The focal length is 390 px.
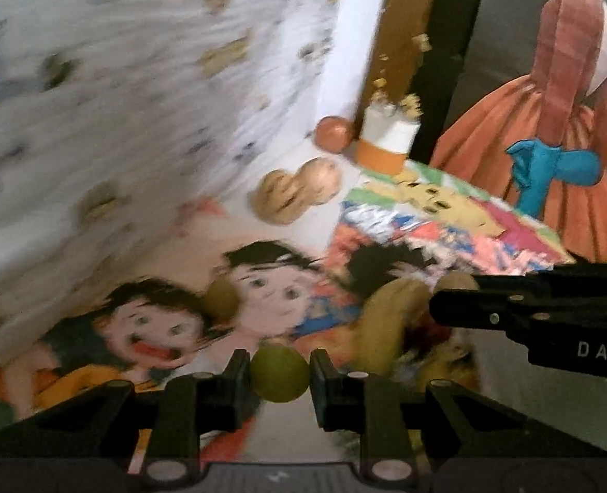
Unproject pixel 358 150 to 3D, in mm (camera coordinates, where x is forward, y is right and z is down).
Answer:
(587, 87, -151)

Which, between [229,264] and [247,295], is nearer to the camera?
[247,295]

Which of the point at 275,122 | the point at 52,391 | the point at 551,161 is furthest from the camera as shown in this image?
the point at 551,161

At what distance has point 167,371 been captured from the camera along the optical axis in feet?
0.670

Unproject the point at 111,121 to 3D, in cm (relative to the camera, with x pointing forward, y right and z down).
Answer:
(16.2, -9.2, -6.2)

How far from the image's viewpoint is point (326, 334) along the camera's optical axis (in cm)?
26.4

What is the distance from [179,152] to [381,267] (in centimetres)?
21.3

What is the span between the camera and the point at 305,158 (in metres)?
0.561

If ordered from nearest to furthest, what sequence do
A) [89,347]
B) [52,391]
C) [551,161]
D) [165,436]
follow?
[165,436] → [52,391] → [89,347] → [551,161]

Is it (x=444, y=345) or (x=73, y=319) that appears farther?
(x=444, y=345)

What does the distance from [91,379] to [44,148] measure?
0.126 metres

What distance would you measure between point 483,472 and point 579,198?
37.88 inches

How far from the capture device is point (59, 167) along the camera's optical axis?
14.1 cm

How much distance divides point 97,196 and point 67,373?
9.9cm

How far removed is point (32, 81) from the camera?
10.9 cm

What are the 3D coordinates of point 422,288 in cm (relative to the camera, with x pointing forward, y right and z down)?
(29.5, 9.5, 3.3)

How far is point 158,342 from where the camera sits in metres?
0.219

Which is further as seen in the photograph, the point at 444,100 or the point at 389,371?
the point at 444,100

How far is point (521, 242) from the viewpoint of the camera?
0.502 metres

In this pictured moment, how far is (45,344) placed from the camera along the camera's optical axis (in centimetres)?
18.1

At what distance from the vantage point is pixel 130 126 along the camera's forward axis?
17.8 cm
